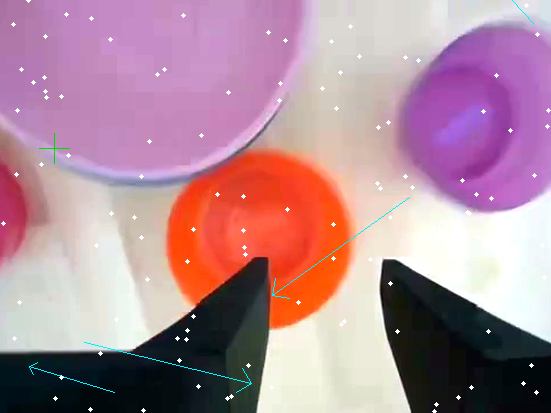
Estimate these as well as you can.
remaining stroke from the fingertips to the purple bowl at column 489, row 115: 19 cm
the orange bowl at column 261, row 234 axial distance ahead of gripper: 16 cm
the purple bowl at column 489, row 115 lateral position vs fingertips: Right 14 cm
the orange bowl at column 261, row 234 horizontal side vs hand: Left
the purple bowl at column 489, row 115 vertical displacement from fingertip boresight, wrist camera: Up 2 cm
